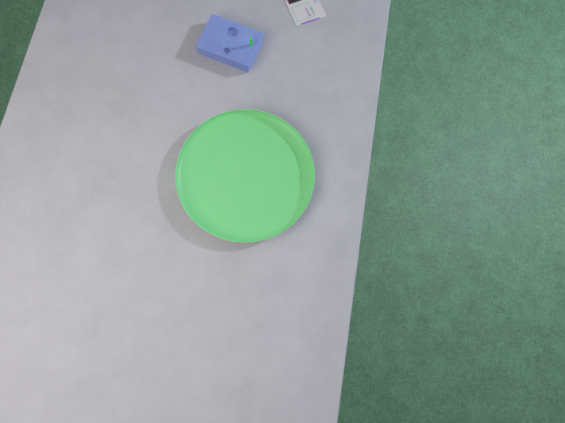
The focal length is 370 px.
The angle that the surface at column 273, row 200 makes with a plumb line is 90 degrees.
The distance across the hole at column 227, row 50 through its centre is 0.011 m.
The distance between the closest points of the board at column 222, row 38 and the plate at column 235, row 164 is 0.070 m.
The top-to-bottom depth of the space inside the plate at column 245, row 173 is 0.011 m.
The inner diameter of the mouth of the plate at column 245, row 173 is 0.199 m.
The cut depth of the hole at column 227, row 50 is 0.004 m.
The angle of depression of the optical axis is 78 degrees.
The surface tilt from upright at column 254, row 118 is 69 degrees.
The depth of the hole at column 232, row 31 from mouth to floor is 0.005 m.
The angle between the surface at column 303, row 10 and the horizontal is 0 degrees.
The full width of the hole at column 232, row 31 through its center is 0.017 m.
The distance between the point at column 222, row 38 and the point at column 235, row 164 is 0.200 m.
